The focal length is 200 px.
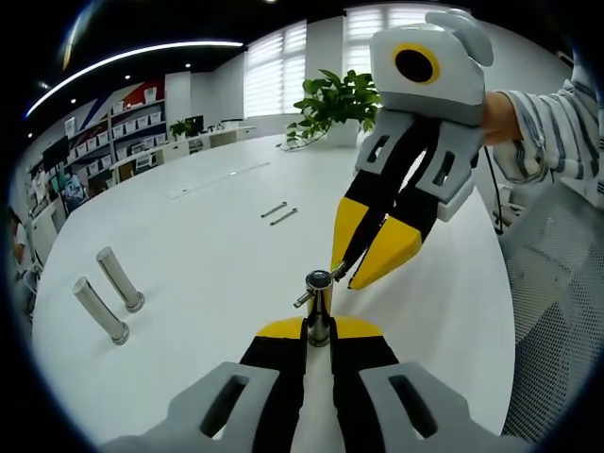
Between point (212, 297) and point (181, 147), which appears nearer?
point (212, 297)

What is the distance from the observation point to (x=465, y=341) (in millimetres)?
111

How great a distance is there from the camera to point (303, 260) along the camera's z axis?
0.655 feet

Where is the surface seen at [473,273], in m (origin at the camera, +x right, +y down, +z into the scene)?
(0.186, 0.050, 0.176)

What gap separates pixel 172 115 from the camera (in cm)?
325.4

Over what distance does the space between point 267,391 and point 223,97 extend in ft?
17.54

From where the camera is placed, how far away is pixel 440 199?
0.09 metres

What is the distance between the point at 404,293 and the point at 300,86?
10.948 ft

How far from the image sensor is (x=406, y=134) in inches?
4.50

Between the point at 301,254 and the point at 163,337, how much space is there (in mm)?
160

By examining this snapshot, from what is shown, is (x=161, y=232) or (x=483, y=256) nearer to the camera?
(x=483, y=256)

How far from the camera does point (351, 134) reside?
75.4 cm

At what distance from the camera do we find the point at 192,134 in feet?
8.42

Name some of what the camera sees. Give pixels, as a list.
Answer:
- thin cotter pin (304, 298)

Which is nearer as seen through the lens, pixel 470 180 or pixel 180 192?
pixel 470 180

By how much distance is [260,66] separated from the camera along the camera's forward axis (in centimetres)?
274.5

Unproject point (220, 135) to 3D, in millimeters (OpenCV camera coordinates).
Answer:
(-1702, -1704, 3008)

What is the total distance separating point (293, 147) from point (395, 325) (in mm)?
741
